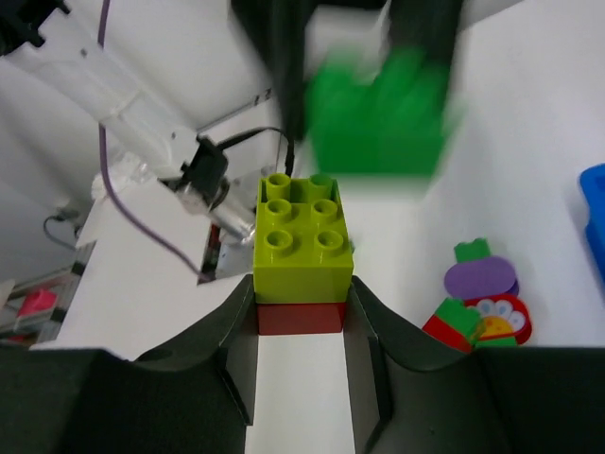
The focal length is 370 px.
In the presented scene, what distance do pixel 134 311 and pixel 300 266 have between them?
623mm

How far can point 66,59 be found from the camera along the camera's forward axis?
350 millimetres

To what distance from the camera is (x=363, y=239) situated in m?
0.47

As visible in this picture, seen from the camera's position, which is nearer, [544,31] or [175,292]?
[544,31]

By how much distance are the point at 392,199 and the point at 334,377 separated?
231 millimetres

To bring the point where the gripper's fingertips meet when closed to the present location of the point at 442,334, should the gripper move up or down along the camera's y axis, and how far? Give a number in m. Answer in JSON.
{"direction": "down", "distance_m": 0.063}

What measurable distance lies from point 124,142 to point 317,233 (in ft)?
1.28

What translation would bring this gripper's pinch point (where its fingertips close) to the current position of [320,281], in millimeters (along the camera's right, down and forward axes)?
(7, -5, -27)

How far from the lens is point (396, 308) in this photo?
40.3cm

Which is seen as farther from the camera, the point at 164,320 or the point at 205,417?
the point at 164,320

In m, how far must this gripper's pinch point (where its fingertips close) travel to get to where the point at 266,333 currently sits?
0.02

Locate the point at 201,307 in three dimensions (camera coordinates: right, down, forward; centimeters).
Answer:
(-16.2, 11.5, 56.0)

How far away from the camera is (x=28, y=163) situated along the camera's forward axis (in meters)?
1.09

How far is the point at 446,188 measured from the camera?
446mm

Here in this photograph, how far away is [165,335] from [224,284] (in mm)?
124

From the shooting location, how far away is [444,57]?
10.0 cm

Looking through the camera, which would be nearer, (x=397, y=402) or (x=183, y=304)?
(x=397, y=402)

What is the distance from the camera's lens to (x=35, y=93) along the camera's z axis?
875 millimetres

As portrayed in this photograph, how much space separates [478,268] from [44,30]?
45.2 cm

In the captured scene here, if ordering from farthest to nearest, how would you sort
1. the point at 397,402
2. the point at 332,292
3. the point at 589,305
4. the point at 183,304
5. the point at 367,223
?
the point at 183,304, the point at 367,223, the point at 589,305, the point at 332,292, the point at 397,402

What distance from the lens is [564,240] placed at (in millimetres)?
348

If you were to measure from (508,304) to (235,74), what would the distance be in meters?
0.69

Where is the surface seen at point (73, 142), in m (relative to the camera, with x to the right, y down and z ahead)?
(-0.649, -0.245, 1.011)

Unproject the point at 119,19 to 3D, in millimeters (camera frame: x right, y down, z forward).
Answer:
(-364, -406, 704)

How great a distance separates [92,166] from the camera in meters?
1.09

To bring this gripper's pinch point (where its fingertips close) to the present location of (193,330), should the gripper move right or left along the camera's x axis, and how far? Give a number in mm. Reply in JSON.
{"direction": "left", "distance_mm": 26}

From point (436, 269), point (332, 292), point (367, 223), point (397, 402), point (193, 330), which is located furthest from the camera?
point (367, 223)
